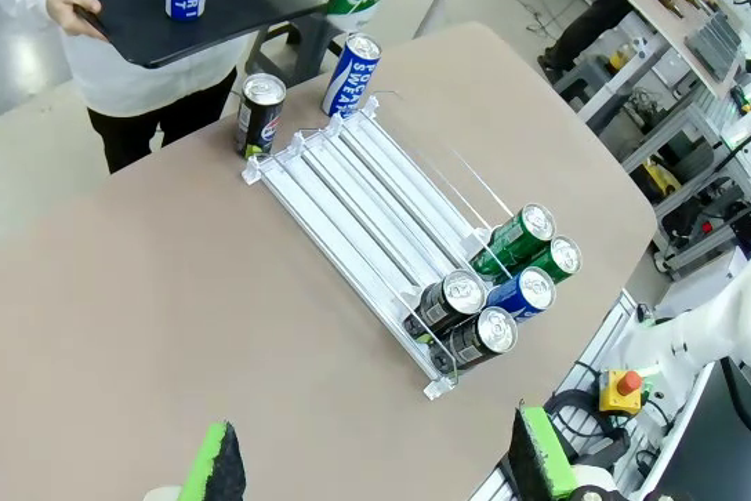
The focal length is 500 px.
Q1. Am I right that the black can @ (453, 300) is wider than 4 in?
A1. Nope

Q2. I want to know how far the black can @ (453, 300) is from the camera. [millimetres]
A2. 516 mm

